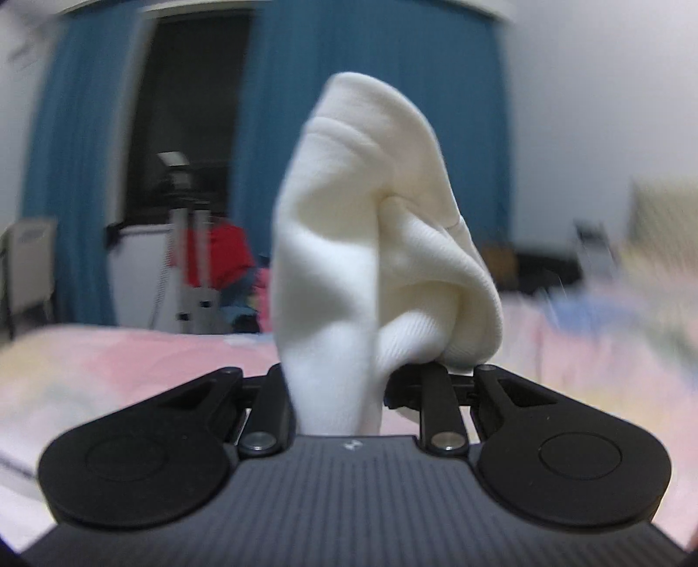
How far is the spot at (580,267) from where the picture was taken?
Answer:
53.4 inches.
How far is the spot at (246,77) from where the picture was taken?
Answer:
62.0 inches.
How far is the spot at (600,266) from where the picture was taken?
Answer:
50.6 inches.
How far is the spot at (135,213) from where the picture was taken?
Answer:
61.7 inches.
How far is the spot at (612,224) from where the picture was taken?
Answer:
47.2 inches.
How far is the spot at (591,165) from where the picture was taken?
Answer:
50.4 inches.
